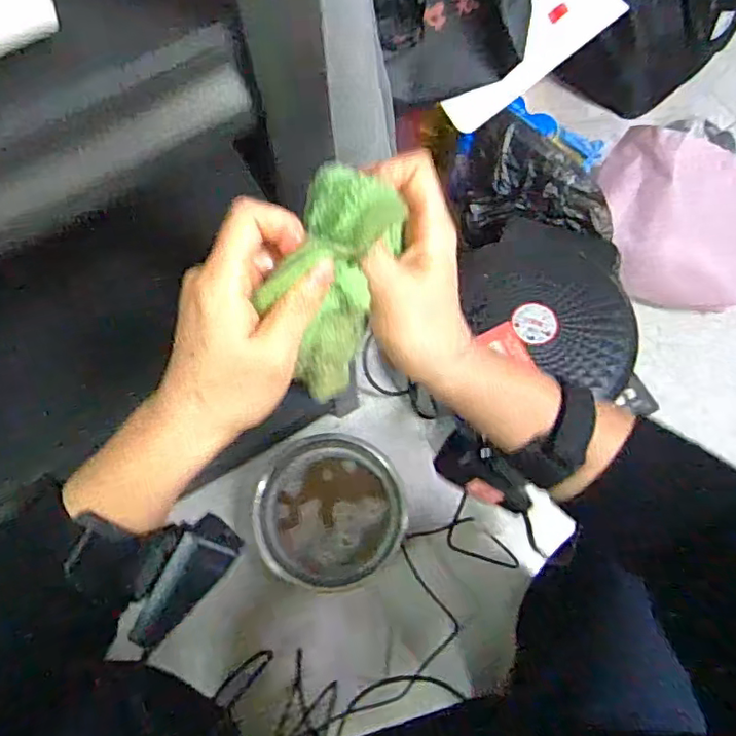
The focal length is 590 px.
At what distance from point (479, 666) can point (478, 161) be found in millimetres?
759

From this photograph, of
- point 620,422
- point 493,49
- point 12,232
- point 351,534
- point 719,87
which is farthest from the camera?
point 719,87

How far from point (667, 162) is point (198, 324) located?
85.0cm

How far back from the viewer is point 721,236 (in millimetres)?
920

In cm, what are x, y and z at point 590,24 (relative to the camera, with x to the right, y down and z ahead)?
(34.2, -52.9, 91.1)

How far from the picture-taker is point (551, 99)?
115.5 centimetres

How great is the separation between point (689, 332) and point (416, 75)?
0.618 meters

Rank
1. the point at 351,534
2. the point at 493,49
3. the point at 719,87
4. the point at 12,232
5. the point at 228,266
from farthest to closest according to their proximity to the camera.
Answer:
the point at 719,87 → the point at 351,534 → the point at 493,49 → the point at 12,232 → the point at 228,266

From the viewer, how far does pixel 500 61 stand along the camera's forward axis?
0.741m

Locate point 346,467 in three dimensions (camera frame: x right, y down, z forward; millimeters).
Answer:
(-31, 148, 883)

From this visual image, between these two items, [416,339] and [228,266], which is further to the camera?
[416,339]

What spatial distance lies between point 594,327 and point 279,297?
2.173 ft

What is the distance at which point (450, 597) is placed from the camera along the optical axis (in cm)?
88.4

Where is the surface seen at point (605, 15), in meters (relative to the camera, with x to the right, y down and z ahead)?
(0.368, -0.545, 0.917)

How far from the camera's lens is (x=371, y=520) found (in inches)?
34.13

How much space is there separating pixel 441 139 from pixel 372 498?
1.907 ft

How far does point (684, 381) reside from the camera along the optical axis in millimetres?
1003

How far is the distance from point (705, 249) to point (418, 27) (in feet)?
1.846

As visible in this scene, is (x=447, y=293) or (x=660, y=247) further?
(x=660, y=247)

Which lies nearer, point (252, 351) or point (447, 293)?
point (252, 351)

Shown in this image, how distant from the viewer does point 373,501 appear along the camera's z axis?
2.864 ft

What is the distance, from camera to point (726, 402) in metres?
0.999

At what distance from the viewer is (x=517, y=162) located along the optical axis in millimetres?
891
